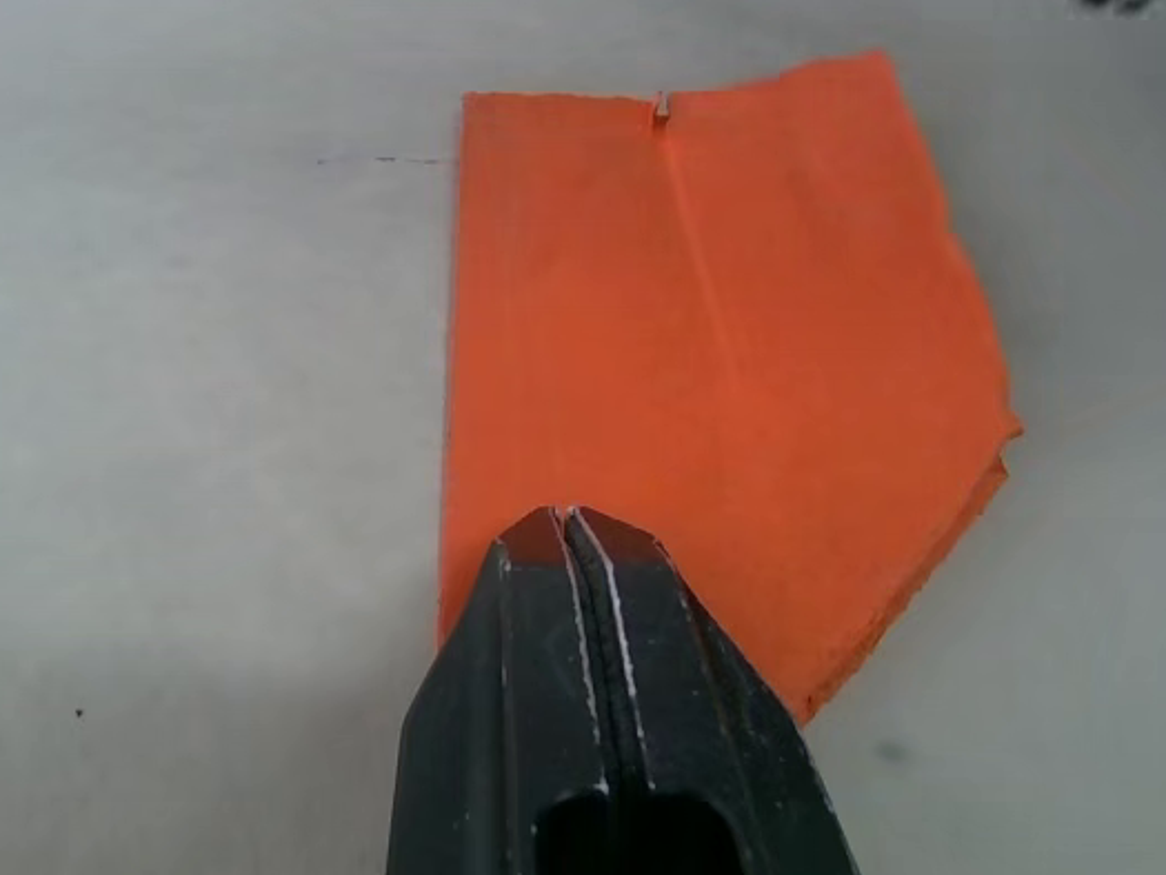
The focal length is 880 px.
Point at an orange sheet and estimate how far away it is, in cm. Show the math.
Pixel: (725, 343)
Opposite edges: (448, 370), (1008, 393)
Apparent size = sqrt((1008 - 448)^2 + (393 - 370)^2) = 560 px
Actual size: about 7.4 cm
Distance from the camera = focal length * actual size / apparent size = 880 * 7.4 / 560 = 11.6 cm
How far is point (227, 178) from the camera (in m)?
0.137
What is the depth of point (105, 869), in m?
0.082
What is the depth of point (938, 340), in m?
0.118
